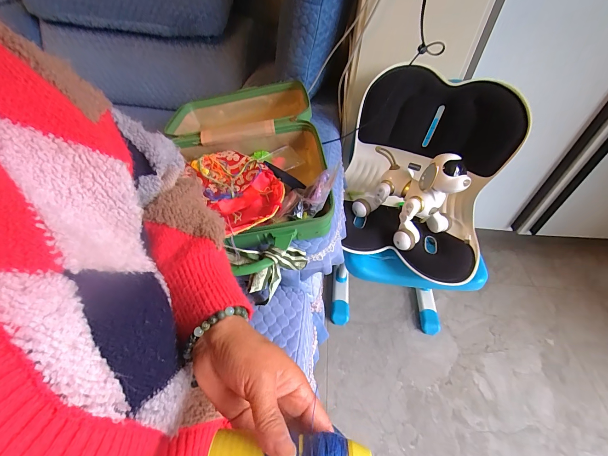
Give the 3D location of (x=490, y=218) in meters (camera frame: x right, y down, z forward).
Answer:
(0.812, -0.043, 1.277)

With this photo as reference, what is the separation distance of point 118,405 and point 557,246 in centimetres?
169.1

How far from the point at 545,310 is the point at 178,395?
1.330 metres

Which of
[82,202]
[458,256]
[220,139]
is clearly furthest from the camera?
[458,256]

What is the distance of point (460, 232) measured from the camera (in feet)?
2.725

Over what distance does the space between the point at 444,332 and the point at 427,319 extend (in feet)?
0.225

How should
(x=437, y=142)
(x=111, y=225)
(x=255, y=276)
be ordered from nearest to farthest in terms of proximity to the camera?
(x=111, y=225) < (x=255, y=276) < (x=437, y=142)

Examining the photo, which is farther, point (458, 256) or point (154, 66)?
point (154, 66)

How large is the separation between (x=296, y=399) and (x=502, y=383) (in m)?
0.953

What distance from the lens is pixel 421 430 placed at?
0.794m

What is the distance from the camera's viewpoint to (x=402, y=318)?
3.377 ft

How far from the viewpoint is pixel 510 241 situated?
1.339m

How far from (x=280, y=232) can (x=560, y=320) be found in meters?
1.187

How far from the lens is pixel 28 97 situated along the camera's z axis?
0.178 m

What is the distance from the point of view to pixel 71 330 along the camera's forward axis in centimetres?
16.8

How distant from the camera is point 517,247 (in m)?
1.321

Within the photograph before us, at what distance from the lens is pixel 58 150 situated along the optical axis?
187 millimetres

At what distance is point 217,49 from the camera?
3.416ft

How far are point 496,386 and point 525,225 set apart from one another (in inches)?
27.06

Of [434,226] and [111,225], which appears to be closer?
[111,225]

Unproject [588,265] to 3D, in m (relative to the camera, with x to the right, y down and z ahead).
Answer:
(1.231, 0.160, 1.264)

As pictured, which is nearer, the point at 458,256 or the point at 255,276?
the point at 255,276

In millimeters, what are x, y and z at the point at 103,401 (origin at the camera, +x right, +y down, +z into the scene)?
(-119, 103, 173)
